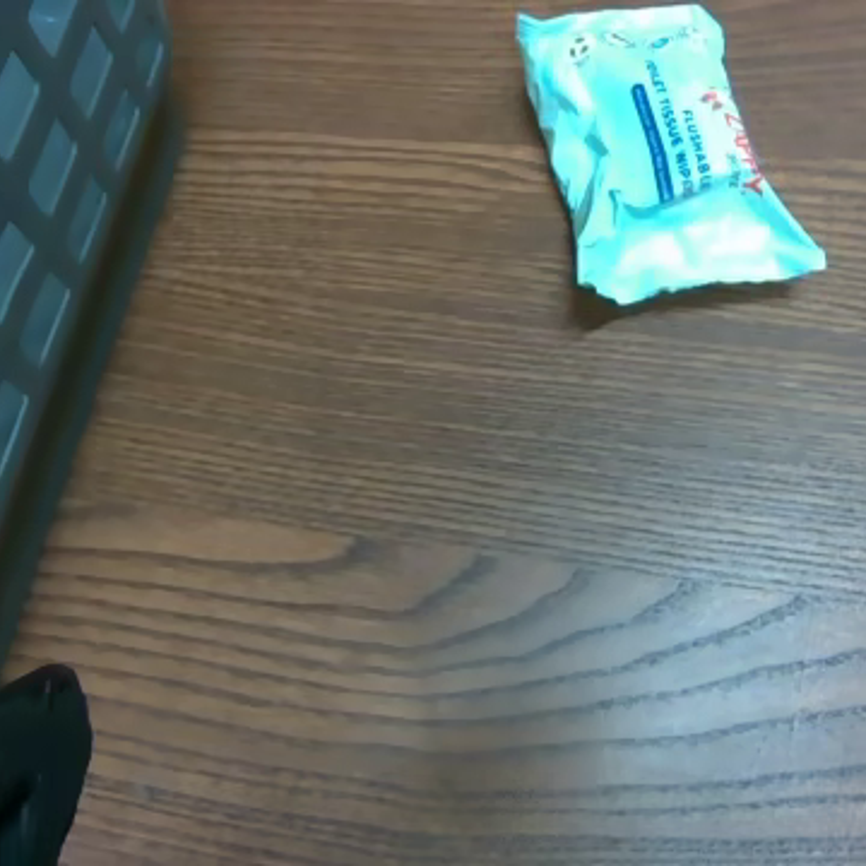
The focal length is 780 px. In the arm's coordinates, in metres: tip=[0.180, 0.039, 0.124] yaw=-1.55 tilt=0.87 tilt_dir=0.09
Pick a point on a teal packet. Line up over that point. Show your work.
Teal packet: at (681, 220)
Spot straight below the gripper: (519, 747)
Offset right in the picture ≈ 0.054 m
Offset up in the picture ≈ 0.157 m
Picture right, in the arm's axes = (cos(yaw), sin(yaw)) = (cos(-1.55), sin(-1.55)) = (0.021, -1.000)
Picture up, in the arm's axes = (-sin(yaw), cos(yaw)) = (1.000, 0.021)
Move = offset right × picture right + offset up × picture up = 0.054 × (0.021, -1.000) + 0.157 × (1.000, 0.021) = (0.158, -0.051) m
Target = tip + move = (0.180, 0.039) + (0.158, -0.051) = (0.338, -0.012) m
Length of the move = √(0.158² + (-0.051)²) = 0.166 m
Lined up before the move (within 0.02 m)? 0.166 ≥ 0.02, so no
